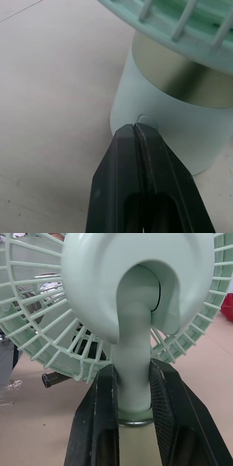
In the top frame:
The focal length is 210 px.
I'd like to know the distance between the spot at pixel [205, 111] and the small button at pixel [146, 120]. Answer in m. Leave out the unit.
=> 0.027
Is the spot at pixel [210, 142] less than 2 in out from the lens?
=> no
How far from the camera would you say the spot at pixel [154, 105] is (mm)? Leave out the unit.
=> 92
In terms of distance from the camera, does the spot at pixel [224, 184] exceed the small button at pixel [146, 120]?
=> yes
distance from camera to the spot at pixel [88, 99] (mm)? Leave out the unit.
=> 156
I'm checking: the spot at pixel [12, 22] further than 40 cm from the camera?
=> no
